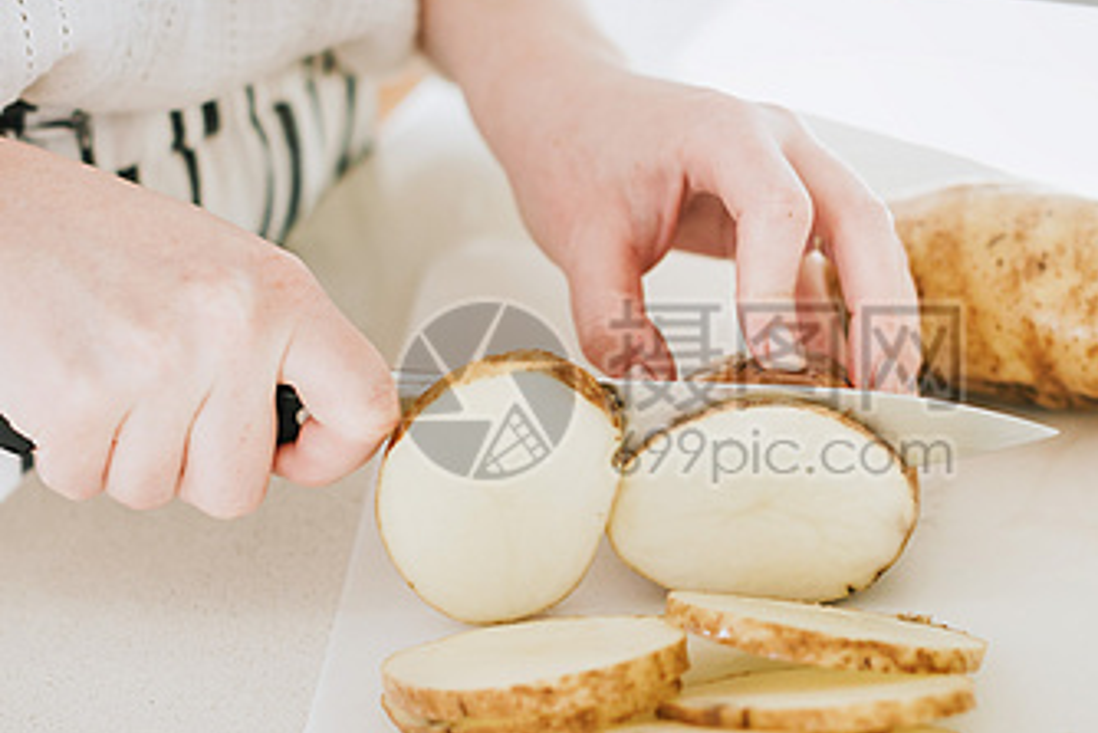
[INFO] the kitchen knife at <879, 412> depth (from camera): 71 cm
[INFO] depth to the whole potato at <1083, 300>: 74 cm
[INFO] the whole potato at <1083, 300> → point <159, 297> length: 22 cm
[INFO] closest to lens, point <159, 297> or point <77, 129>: Point <159, 297>
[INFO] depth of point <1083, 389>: 75 cm
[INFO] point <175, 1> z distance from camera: 75 cm
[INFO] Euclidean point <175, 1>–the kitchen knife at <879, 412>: 20 cm
